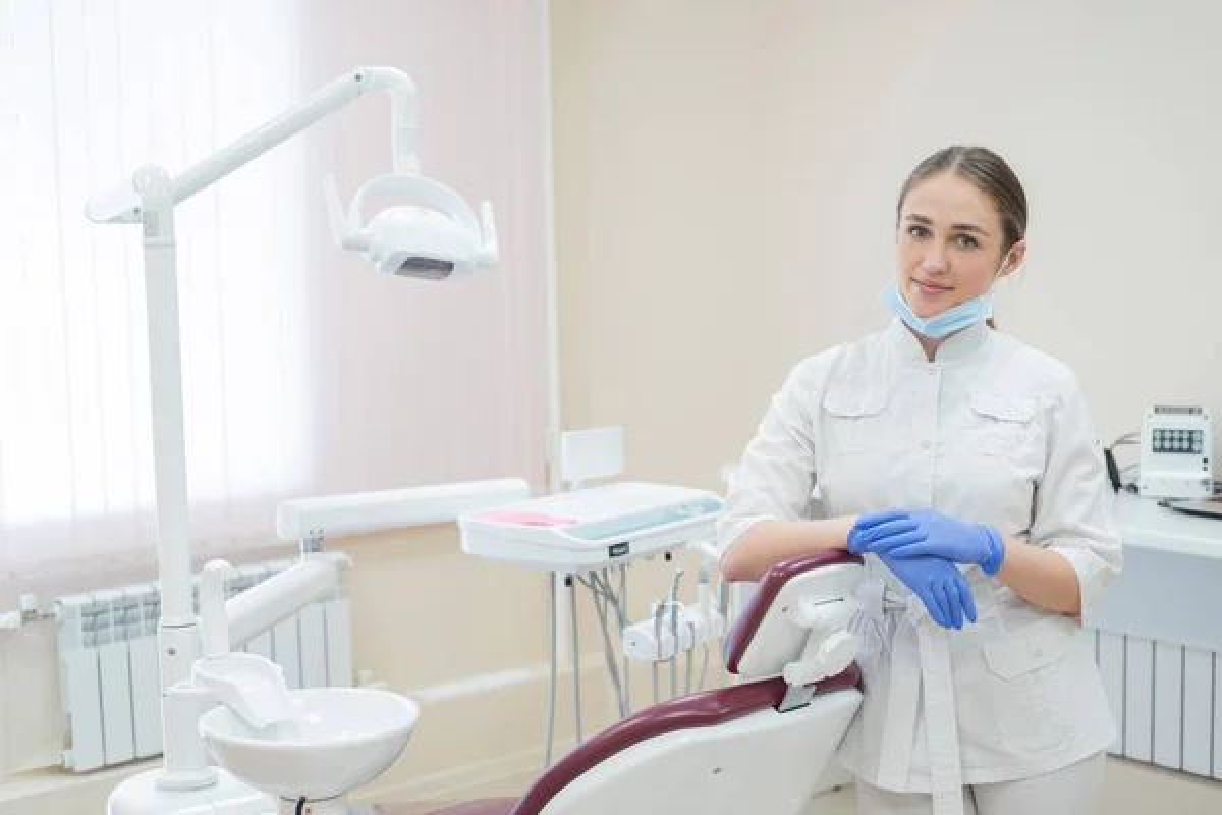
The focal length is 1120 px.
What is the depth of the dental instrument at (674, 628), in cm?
215.8
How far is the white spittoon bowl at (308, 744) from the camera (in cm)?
137.5
